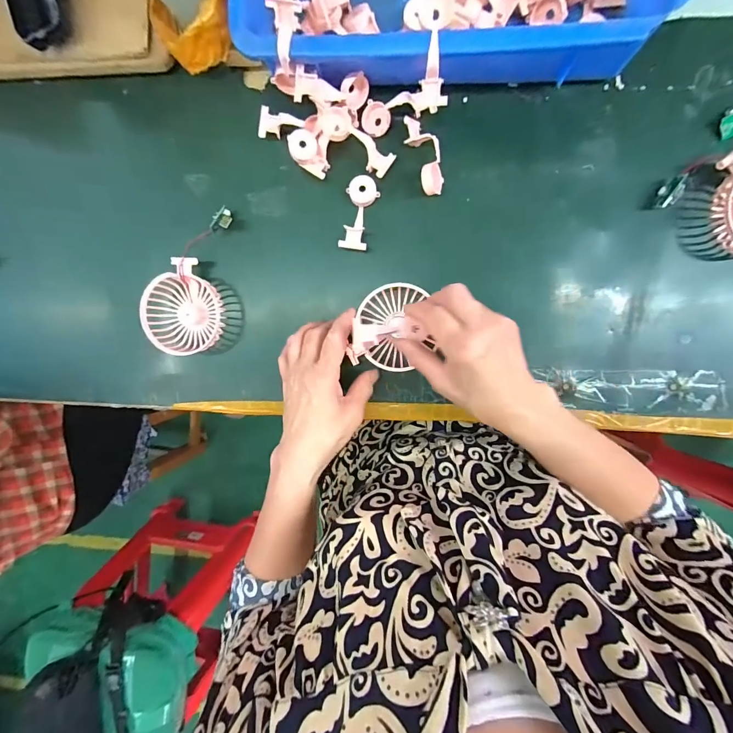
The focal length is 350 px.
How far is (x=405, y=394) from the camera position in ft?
1.322

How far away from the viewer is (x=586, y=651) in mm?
194

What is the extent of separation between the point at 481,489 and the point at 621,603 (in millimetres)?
128

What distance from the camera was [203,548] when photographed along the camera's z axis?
1180 millimetres

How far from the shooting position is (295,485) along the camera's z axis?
32.5 centimetres

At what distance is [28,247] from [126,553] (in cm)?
79.7

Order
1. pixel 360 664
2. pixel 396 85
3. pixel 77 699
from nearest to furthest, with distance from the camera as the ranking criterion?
pixel 360 664 → pixel 396 85 → pixel 77 699

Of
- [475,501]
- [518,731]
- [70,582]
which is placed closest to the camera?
[518,731]

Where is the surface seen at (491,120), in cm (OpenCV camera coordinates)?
(12.5, -24.6, 35.5)

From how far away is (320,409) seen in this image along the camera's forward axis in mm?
319

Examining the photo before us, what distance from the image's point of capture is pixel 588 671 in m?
0.188

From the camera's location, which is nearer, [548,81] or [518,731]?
[518,731]

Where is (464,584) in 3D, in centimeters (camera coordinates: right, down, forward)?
(6.4, 14.2, 23.1)

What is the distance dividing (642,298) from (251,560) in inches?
18.84

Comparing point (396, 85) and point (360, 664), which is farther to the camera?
point (396, 85)

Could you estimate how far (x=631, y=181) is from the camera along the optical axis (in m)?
0.357

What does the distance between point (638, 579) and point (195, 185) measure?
53.7cm

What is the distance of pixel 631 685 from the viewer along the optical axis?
0.578ft

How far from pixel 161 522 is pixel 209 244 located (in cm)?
104.2

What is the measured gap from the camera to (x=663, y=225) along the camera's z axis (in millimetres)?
355

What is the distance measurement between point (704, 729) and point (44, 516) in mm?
849

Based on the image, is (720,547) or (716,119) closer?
(720,547)

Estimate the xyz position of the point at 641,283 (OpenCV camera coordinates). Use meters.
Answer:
(0.279, -0.084, 0.360)
